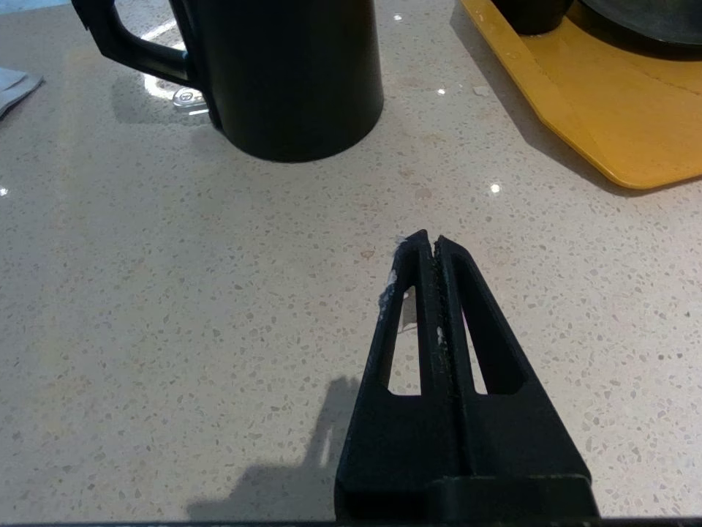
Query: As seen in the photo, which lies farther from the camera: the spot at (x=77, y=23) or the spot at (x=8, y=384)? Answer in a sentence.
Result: I think the spot at (x=77, y=23).
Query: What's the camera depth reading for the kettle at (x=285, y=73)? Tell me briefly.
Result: 31.3 centimeters.
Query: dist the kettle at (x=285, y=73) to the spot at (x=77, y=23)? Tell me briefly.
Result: About 31.9 centimeters apart.
